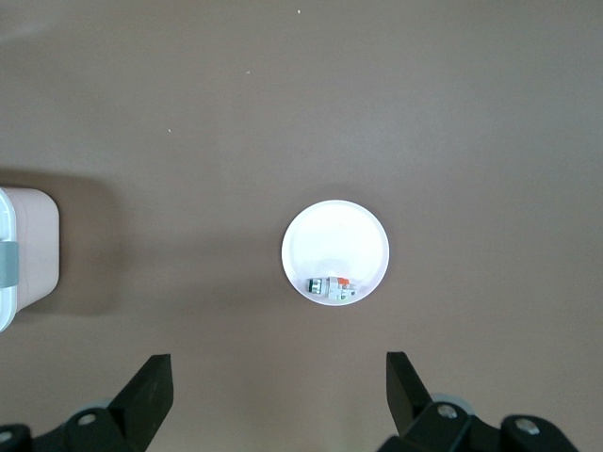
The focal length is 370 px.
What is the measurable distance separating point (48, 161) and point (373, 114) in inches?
22.70

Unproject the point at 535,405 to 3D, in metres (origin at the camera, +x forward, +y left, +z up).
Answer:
(0.668, -0.430, -0.330)

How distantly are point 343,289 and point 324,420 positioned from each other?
0.265 m

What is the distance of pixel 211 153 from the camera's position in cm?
63.2

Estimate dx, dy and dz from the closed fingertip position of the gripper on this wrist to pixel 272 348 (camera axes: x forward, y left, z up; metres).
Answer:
(0.505, 0.046, -0.163)

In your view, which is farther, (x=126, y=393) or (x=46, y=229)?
(x=46, y=229)

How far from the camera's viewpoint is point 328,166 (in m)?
0.629

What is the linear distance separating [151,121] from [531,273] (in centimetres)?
71.8

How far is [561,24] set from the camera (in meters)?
0.591

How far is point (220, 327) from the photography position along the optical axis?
0.667 meters

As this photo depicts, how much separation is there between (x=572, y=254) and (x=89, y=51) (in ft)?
2.977

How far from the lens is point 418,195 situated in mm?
629

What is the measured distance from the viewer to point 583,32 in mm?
591

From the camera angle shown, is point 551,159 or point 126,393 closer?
point 126,393

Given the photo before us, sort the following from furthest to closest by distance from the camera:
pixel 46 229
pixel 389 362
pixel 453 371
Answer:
pixel 453 371
pixel 46 229
pixel 389 362

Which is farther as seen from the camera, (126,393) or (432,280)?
(432,280)

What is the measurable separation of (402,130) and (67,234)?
623 millimetres

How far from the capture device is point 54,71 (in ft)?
2.043

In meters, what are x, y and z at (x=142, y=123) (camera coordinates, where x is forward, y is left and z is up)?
(0.629, 0.279, 0.180)

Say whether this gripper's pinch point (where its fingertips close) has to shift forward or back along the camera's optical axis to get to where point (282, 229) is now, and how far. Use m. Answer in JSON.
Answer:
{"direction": "forward", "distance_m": 0.480}

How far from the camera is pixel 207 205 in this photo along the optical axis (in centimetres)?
64.2

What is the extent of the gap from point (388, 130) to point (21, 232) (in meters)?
0.588

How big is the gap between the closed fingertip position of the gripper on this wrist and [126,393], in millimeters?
66

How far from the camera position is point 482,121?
61.2 centimetres

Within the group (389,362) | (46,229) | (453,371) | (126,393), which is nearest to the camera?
(126,393)

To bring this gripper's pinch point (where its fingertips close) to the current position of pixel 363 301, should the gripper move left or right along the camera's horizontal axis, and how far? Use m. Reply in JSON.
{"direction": "right", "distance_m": 0.118}

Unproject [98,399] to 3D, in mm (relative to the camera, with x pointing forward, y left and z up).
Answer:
(690, 392, -330)
